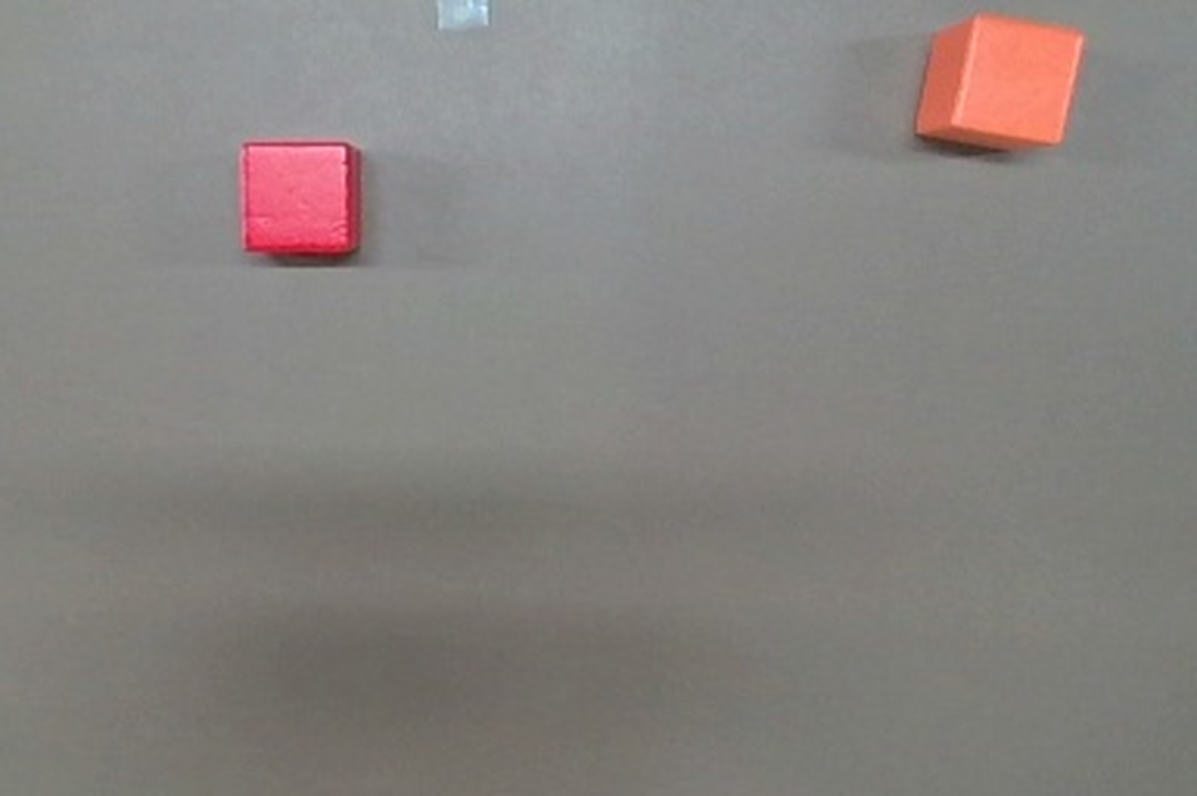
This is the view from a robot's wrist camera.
Input: A crop window is centered on the red block @ <303, 185>. To re-center it on the orange cube @ <999, 76>, which way should it slide, left or right?
Output: Right
Input: If this photo were mirrored by mistake, on which side of the orange cube @ <999, 76> would the red block @ <303, 185> appear, left or right?
Output: Right
